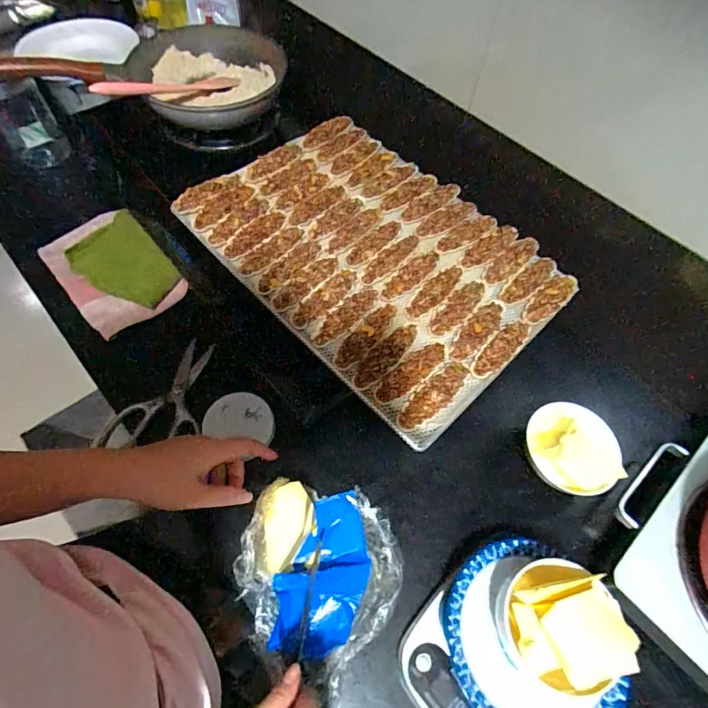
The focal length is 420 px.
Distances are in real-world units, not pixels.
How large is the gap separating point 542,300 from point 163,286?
1.795 ft

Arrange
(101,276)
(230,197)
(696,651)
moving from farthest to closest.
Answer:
1. (101,276)
2. (230,197)
3. (696,651)

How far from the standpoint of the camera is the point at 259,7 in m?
0.83

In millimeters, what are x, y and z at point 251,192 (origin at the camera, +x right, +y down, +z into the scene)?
(-142, -224, 578)

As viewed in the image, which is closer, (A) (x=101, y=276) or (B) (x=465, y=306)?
(B) (x=465, y=306)

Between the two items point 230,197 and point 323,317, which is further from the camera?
point 230,197

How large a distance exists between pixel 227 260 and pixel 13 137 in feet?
2.10

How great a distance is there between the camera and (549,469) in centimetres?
51.7

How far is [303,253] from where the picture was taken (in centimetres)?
52.8

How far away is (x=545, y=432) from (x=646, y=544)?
15.3cm

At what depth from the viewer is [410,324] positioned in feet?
1.59

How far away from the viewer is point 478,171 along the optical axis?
0.58m

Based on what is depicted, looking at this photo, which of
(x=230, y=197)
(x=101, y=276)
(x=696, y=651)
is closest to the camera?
(x=696, y=651)

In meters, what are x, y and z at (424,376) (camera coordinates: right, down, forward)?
(0.077, 0.024, 0.452)

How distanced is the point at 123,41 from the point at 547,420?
108.7 centimetres

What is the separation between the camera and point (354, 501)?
1.651 ft

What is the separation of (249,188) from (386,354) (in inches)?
12.50

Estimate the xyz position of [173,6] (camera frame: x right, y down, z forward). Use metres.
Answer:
(-0.432, -0.830, 0.997)

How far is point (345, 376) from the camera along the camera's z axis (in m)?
0.46

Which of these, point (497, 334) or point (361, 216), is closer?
point (497, 334)

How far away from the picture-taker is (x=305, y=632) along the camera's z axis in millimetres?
432

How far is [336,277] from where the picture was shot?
510mm

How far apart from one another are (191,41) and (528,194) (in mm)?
649
